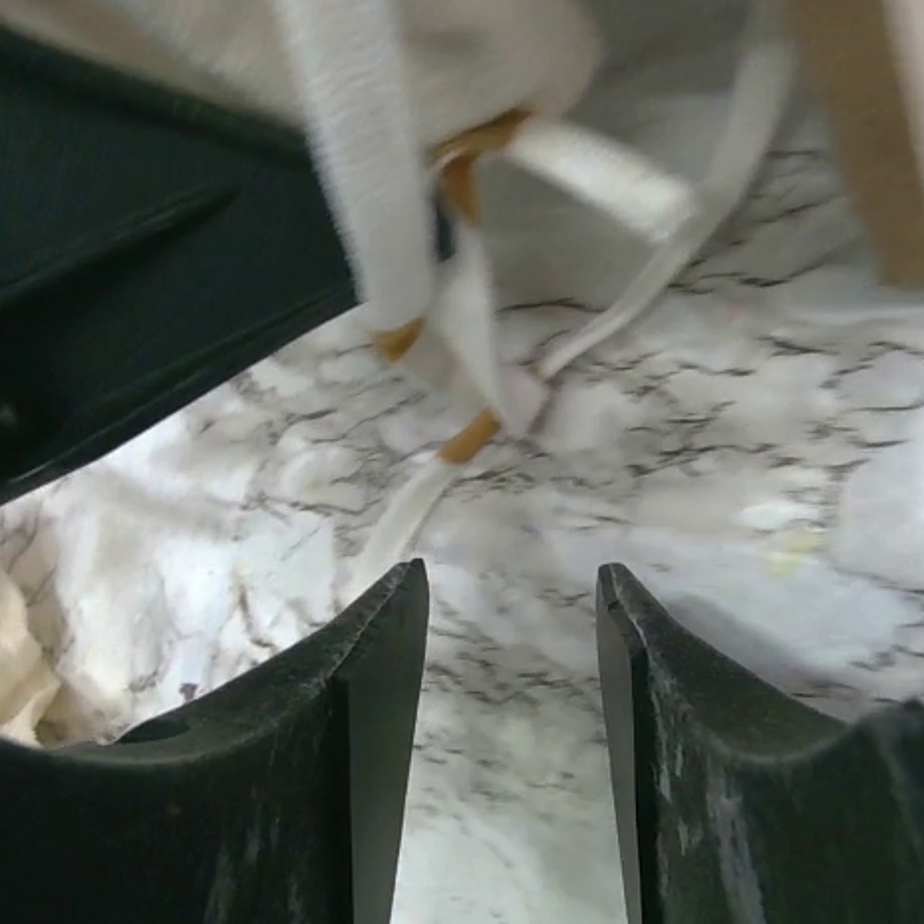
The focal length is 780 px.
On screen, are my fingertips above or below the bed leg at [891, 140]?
Below
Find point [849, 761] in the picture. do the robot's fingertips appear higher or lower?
Higher
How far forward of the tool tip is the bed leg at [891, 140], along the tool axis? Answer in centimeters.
1.7 cm
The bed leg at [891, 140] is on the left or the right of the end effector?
Right
